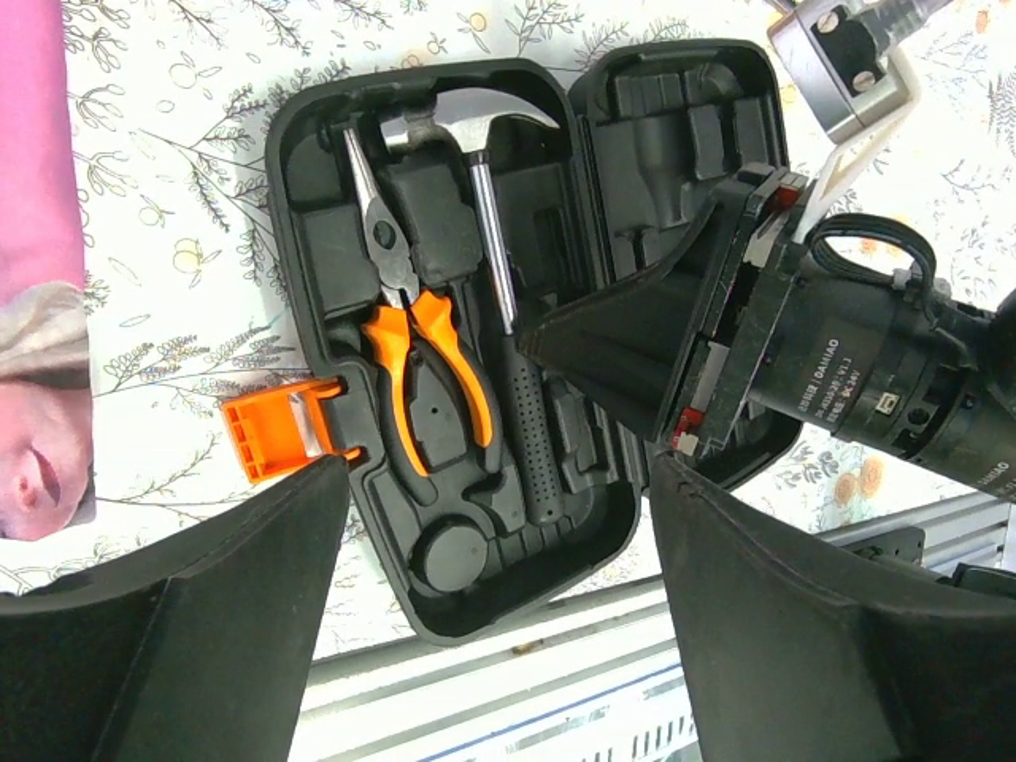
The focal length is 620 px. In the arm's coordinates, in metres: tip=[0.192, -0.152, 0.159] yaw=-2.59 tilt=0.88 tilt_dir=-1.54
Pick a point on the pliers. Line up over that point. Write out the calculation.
Pliers: pixel (389, 332)
Spot straight below the gripper: (349, 398)
Offset right in the picture ≈ 0.021 m
Offset up in the picture ≈ 0.026 m
Picture right, in the arm's axes = (cos(yaw), sin(yaw)) = (cos(-2.59), sin(-2.59)) = (-0.852, -0.524)
Picture up, in the arm's axes = (-sin(yaw), cos(yaw)) = (0.524, -0.852)
Move = offset right × picture right + offset up × picture up = 0.021 × (-0.852, -0.524) + 0.026 × (0.524, -0.852) = (-0.004, -0.033) m
New position = tip + move = (0.192, -0.152) + (-0.004, -0.033) = (0.188, -0.185) m
Distance to move = √((-0.004)² + (-0.033)²) = 0.033 m
Already lined up (within 0.02 m)? 0.033 ≥ 0.02, so no
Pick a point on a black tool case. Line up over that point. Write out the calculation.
Black tool case: pixel (600, 194)
Spot straight below the gripper: (349, 398)
Offset right in the picture ≈ 0.128 m
Offset up in the picture ≈ 0.092 m
Picture right, in the arm's axes = (cos(yaw), sin(yaw)) = (cos(-2.59), sin(-2.59)) = (-0.852, -0.524)
Picture up, in the arm's axes = (-sin(yaw), cos(yaw)) = (0.524, -0.852)
Move = offset right × picture right + offset up × picture up = 0.128 × (-0.852, -0.524) + 0.092 × (0.524, -0.852) = (-0.061, -0.145) m
New position = tip + move = (0.192, -0.152) + (-0.061, -0.145) = (0.131, -0.297) m
Distance to move = √((-0.061)² + (-0.145)²) = 0.157 m
Already lined up (within 0.02 m)? 0.157 ≥ 0.02, so no
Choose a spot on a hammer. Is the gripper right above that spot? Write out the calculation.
Hammer: pixel (464, 115)
Spot straight below the gripper: (349, 398)
Offset right in the picture ≈ 0.051 m
Offset up in the picture ≈ 0.115 m
Picture right, in the arm's axes = (cos(yaw), sin(yaw)) = (cos(-2.59), sin(-2.59)) = (-0.852, -0.524)
Picture up, in the arm's axes = (-sin(yaw), cos(yaw)) = (0.524, -0.852)
Move = offset right × picture right + offset up × picture up = 0.051 × (-0.852, -0.524) + 0.115 × (0.524, -0.852) = (0.017, -0.125) m
New position = tip + move = (0.192, -0.152) + (0.017, -0.125) = (0.209, -0.277) m
Distance to move = √(0.017² + (-0.125)²) = 0.126 m
Lined up (within 0.02 m)? 0.126 ≥ 0.02, so no
